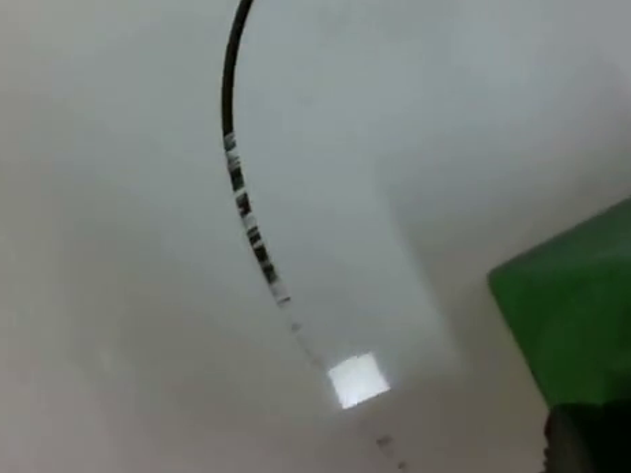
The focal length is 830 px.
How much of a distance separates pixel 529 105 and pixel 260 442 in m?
0.081

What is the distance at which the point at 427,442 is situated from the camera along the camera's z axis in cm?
14.9

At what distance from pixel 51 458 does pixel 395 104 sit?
3.43 inches

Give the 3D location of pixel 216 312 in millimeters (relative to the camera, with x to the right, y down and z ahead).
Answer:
(-17, 13, 145)

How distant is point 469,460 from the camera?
15.0cm

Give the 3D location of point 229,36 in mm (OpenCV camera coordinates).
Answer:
(-16, -37, 152)

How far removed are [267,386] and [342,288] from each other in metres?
0.022

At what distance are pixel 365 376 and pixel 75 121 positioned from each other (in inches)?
2.67

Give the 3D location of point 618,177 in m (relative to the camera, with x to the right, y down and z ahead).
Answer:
(0.058, -0.011, 0.164)

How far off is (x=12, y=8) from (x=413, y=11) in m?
0.073

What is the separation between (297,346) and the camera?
0.146m

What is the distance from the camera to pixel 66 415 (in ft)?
0.453

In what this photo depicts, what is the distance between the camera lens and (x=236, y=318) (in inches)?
5.73

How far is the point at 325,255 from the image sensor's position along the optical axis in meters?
0.149

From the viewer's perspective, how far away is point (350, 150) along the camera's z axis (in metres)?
0.154

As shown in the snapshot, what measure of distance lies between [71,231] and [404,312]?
0.197ft

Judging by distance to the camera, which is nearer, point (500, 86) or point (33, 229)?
point (33, 229)

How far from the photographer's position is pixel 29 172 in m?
0.142

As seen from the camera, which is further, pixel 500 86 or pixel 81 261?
pixel 500 86

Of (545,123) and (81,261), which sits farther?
(545,123)

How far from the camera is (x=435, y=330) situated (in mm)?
151
